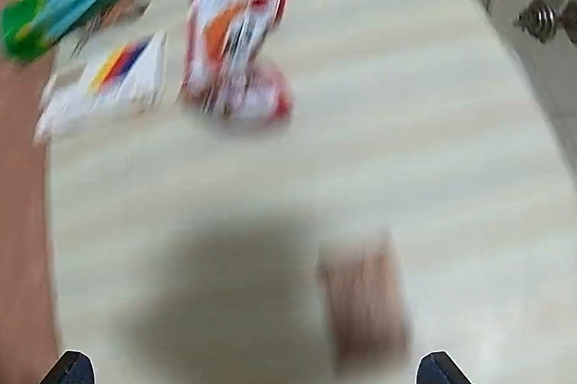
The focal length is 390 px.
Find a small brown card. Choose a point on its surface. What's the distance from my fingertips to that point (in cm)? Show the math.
Where the fingertips would meet: pixel (256, 352), depth ≈ 12.9 cm
Small brown card: pixel (361, 298), depth ≈ 26.0 cm
Forward = object depth - fingertip depth = 26.0 - 12.9 = 13.1 cm
Right of the fingertips ≈ 7.4 cm
Down from the fingertips ≈ -0.1 cm
Distance = sqrt(forward^2 + right^2 + down^2) = sqrt(13.1^2 + 7.4^2 + (-0.1)^2) = 15.0 cm
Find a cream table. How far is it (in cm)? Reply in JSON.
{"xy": [321, 169], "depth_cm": 28.5}
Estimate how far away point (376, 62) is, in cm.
28.4
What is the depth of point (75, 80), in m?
0.38
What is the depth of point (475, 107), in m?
0.25
